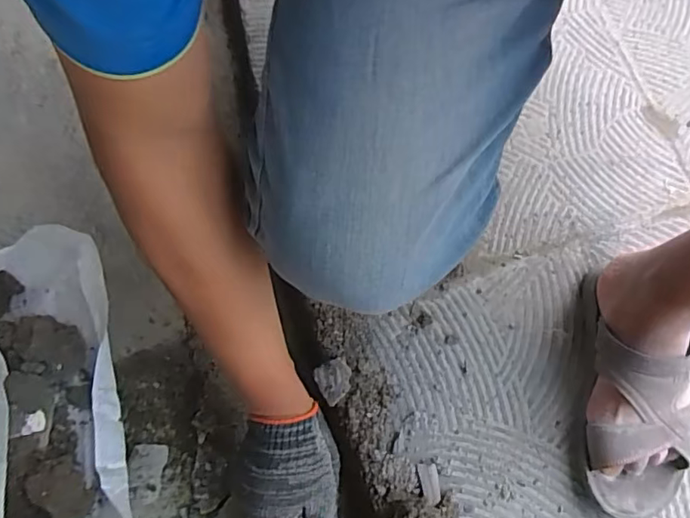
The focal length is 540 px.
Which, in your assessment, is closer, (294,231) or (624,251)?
(294,231)

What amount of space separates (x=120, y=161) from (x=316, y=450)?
246mm

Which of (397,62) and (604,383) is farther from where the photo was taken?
(604,383)

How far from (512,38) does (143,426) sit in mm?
482

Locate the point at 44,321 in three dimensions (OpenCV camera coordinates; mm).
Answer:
(-302, 66, 583)

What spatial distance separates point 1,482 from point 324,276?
0.750 ft

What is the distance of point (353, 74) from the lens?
1.006 ft

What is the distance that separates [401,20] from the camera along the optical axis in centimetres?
30.7

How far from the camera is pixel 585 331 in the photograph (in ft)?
1.80

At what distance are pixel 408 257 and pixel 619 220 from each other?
1.324ft

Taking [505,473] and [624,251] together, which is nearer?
[505,473]

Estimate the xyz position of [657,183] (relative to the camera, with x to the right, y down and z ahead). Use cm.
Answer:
(37.0, -9.0, 61.2)

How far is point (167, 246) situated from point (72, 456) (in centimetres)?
29.1

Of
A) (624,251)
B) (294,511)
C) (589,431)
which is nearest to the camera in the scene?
(294,511)

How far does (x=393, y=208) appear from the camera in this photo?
0.997 feet

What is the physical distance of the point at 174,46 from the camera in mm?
299

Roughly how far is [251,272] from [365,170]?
0.476 ft

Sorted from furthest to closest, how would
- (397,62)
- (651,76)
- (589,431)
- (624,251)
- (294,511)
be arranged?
(651,76) > (624,251) > (589,431) > (294,511) > (397,62)

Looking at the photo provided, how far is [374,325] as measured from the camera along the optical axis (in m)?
0.57

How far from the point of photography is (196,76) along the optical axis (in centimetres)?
35.6

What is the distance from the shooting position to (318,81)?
312mm

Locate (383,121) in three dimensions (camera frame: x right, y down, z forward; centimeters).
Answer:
(2.2, -7.4, 30.2)

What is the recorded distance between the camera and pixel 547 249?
1.943ft
